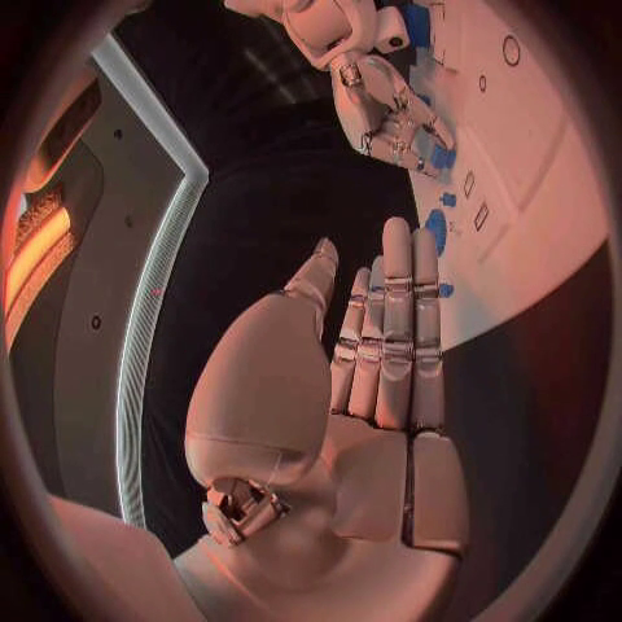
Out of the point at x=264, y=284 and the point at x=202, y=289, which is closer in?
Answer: point at x=264, y=284
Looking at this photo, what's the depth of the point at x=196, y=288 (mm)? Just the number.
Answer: 1013
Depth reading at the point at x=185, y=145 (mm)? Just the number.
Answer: 1400
